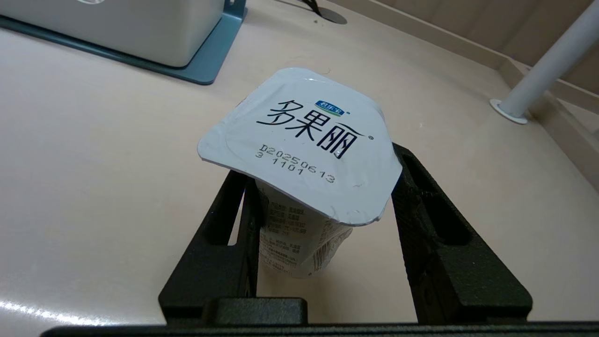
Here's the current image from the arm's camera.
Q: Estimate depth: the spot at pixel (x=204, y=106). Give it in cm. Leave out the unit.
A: 22.3
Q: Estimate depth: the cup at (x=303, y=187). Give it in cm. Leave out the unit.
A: 8.5
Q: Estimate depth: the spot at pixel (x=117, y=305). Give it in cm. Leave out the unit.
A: 11.8
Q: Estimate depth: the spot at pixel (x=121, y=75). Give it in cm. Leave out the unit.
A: 21.7
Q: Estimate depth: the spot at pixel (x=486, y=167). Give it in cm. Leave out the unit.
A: 29.1
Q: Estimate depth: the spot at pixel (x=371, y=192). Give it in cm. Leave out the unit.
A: 8.7
